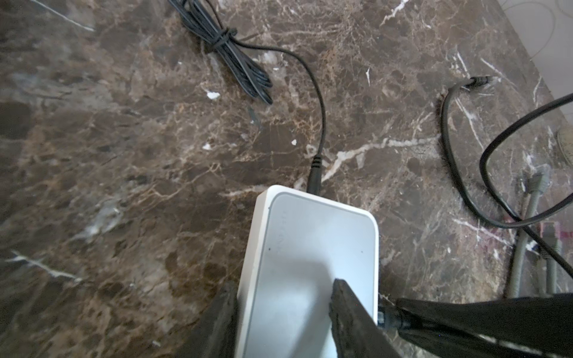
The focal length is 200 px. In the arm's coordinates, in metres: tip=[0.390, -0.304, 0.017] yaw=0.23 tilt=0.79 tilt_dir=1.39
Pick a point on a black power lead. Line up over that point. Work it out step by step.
Black power lead: at (218, 35)
Going straight down, the gripper lands at: (281, 294)
Gap right in the picture: about -0.037 m
Gap up in the picture: about 0.136 m
Picture right, in the arm's axes = (cos(yaw), sin(yaw)) = (cos(0.23), sin(0.23)) = (0.974, 0.228)
Picture up, in the arm's axes = (-sin(yaw), cos(yaw)) = (-0.228, 0.974)
Move = gap right * picture right + gap up * picture up = -0.037 * (0.974, 0.228) + 0.136 * (-0.228, 0.974) = (-0.067, 0.124) m
Goal = tip + move = (0.390, -0.304) + (-0.067, 0.124) = (0.323, -0.180) m
Length of the move = sqrt((-0.067)^2 + 0.124^2) = 0.141 m
Lined up to begin with (within 0.02 m)? 0.141 >= 0.02, so no
